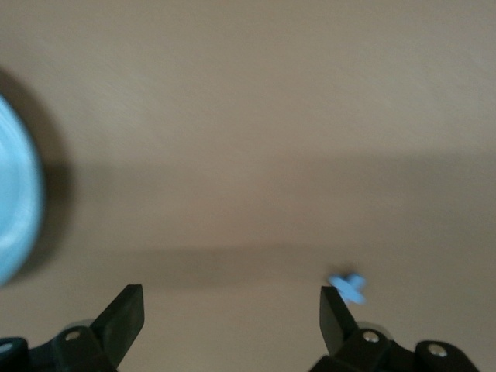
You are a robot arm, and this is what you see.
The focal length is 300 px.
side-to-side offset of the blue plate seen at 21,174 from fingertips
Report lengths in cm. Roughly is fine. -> I'd say 17 cm to the left.
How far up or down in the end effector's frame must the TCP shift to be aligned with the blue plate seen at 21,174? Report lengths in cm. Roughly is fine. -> Shift 7 cm up.
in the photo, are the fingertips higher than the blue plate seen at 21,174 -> No.
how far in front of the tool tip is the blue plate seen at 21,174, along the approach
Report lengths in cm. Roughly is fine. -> 8 cm along the approach axis.
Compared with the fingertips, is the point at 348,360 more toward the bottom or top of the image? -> The point at 348,360 is nearer the bottom of the image than the fingertips.
